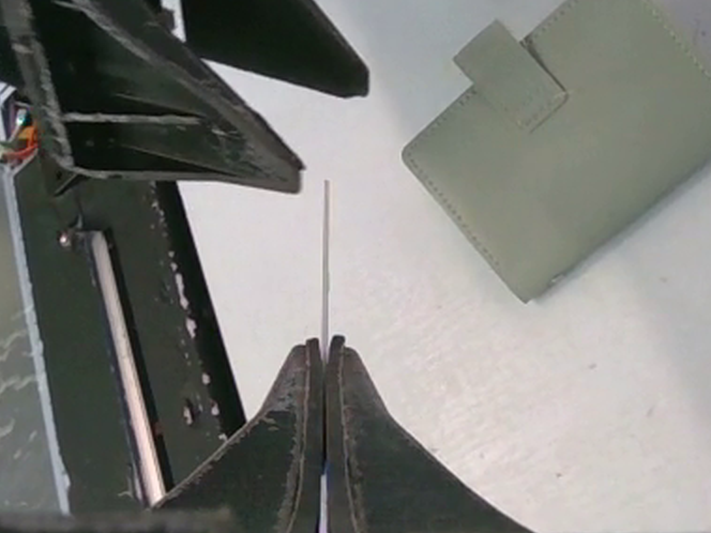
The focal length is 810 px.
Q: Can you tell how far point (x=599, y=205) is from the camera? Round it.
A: 30cm.
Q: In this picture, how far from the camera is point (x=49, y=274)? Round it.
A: 50cm.
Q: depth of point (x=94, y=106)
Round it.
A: 26cm.
